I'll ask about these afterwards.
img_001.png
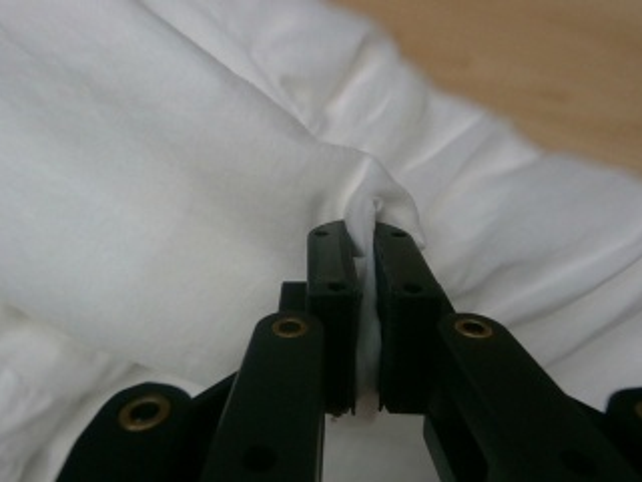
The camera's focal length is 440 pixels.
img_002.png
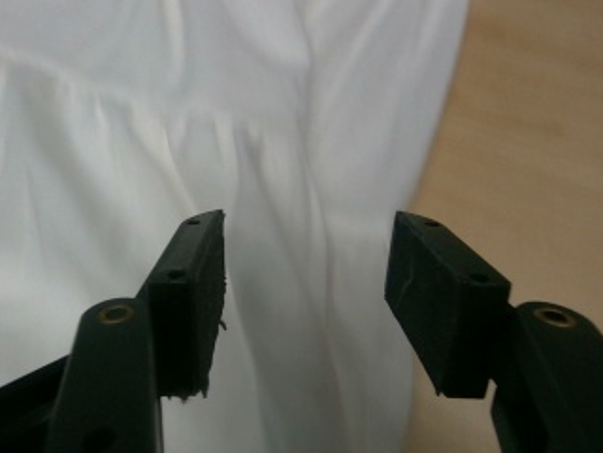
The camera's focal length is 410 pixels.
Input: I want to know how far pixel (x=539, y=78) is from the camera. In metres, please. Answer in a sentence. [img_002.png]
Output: I'd estimate 0.229 meters.
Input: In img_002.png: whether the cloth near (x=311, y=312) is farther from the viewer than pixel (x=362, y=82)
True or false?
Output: false
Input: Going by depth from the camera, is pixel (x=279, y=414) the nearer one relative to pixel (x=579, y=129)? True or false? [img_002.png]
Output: true
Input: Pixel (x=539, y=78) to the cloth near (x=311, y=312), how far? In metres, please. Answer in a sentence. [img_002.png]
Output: That's roughly 0.179 meters.
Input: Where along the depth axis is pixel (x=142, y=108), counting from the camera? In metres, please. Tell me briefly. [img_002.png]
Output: Looks like 0.208 meters.
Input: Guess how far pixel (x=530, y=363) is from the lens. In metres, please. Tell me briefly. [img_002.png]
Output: 0.064 meters from the camera.
